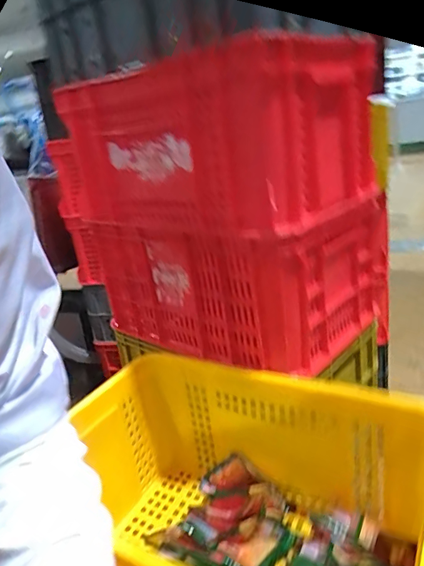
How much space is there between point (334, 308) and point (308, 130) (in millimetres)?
333

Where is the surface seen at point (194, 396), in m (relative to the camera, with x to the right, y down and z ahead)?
(-0.031, 0.205, 0.810)

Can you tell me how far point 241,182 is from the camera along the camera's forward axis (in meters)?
0.605

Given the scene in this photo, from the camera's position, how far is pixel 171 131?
2.308 ft

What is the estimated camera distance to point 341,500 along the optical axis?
0.719 m

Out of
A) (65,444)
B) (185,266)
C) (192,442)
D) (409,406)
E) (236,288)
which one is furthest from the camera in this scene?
(192,442)

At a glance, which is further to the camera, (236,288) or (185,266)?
(185,266)

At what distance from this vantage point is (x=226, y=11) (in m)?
0.542

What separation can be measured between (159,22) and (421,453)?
70.3cm

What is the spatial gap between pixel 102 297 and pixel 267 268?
113.8 centimetres

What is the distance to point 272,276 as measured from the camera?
0.657m

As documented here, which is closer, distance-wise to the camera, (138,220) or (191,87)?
(191,87)

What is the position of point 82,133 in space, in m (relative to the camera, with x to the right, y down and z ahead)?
(-0.248, -0.288, 0.854)

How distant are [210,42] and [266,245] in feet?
0.905

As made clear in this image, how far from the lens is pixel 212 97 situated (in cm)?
61.1

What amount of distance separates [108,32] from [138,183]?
24.1cm

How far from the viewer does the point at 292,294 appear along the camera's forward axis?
2.197 ft

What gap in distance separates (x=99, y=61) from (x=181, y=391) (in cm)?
59.4

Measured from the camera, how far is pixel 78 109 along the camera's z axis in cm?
83.7

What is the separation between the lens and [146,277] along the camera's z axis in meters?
0.882

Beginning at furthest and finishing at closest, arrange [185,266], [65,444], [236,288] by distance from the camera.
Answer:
1. [185,266]
2. [236,288]
3. [65,444]

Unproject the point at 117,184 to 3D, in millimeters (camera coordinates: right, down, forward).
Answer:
(-178, -186, 840)

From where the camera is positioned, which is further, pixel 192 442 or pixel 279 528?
pixel 192 442
